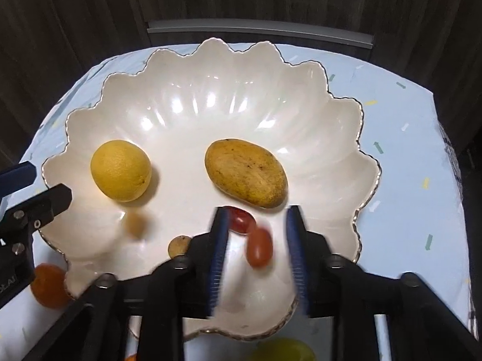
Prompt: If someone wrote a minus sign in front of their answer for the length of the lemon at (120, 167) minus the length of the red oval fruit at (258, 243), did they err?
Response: yes

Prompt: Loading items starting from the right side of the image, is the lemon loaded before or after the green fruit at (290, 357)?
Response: after

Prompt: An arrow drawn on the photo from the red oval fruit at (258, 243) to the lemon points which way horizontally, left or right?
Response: left

